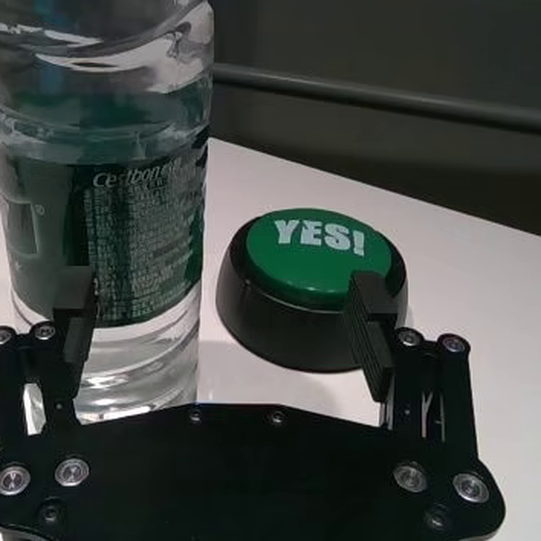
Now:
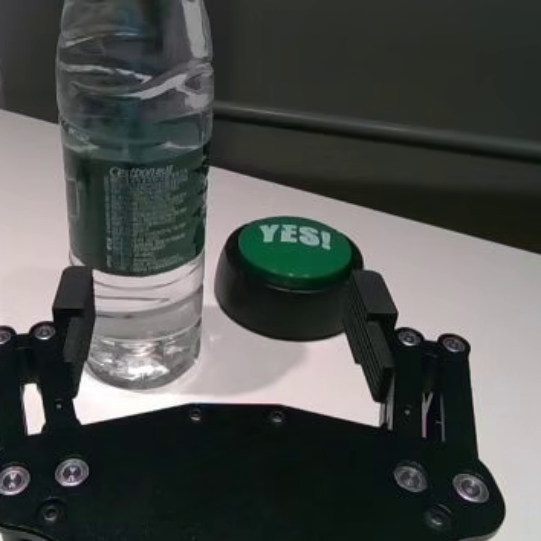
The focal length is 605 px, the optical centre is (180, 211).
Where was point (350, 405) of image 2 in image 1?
hidden
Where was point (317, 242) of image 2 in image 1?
[347, 245]
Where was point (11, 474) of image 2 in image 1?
on the gripper
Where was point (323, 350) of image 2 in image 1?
[350, 384]
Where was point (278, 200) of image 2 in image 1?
[299, 186]
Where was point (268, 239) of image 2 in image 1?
[284, 239]
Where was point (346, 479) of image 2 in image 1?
on the gripper
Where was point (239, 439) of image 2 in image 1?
on the gripper
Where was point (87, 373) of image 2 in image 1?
hidden
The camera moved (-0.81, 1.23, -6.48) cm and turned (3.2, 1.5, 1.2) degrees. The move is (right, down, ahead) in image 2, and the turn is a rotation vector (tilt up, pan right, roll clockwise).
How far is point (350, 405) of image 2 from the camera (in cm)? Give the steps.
In image 1: hidden, so can't triangulate
Depth by eye ≈ 28.1 cm
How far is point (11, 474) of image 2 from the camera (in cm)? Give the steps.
In image 1: it moves with the camera, so can't triangulate
Depth by eye ≈ 10.3 cm
